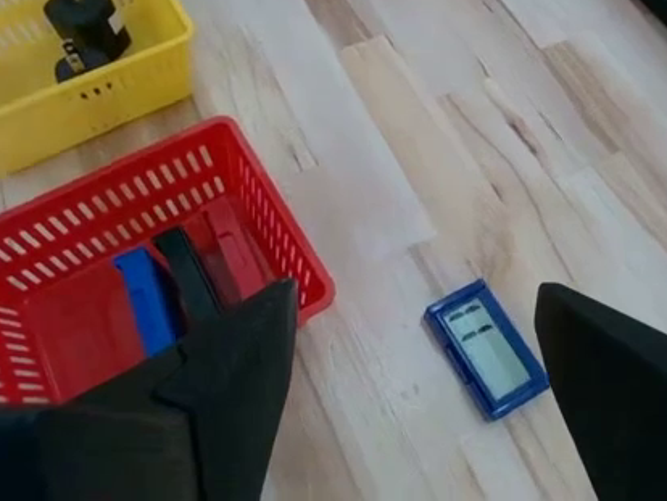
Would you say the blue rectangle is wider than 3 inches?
No
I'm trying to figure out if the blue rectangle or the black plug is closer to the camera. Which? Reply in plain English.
the blue rectangle
